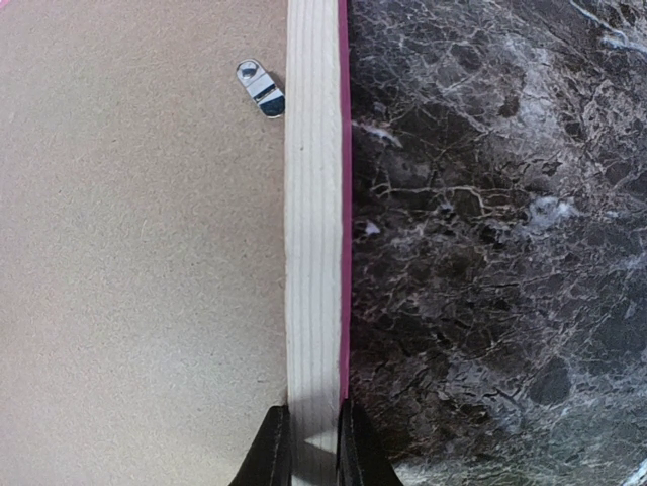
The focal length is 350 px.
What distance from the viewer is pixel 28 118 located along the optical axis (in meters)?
0.12

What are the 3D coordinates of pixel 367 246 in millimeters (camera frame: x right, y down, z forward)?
(15, 1, 100)

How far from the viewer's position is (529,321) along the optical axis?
8.9cm

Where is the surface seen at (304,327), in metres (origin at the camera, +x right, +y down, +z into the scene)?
(-0.002, 0.020, 0.081)

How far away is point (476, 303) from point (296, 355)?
0.05 meters

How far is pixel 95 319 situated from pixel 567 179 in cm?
16.8

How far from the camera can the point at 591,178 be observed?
0.08 metres

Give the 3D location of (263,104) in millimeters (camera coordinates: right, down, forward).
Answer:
(-15, -39, 93)

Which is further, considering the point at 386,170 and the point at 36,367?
the point at 36,367

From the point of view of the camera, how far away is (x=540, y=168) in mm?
87

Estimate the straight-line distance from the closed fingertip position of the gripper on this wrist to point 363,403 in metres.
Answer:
0.02

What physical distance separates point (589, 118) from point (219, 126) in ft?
0.39

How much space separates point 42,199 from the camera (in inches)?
4.48

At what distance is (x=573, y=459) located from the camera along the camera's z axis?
0.278 ft

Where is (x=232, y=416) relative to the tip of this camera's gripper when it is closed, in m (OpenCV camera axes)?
(-0.027, 0.005, 0.008)

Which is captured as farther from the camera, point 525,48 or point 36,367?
point 36,367

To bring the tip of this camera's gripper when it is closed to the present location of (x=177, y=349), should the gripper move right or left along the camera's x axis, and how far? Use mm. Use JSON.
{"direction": "left", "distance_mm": 45}

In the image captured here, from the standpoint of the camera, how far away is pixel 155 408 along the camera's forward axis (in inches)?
4.24

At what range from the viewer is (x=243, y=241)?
3.85 inches

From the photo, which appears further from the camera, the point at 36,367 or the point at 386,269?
the point at 36,367

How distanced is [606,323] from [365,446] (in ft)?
0.28

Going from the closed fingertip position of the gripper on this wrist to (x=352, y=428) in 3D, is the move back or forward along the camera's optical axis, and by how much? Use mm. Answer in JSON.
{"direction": "back", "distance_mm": 18}

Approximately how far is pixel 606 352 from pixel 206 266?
0.437ft

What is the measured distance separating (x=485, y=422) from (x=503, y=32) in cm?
12.7

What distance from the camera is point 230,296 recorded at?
0.10m
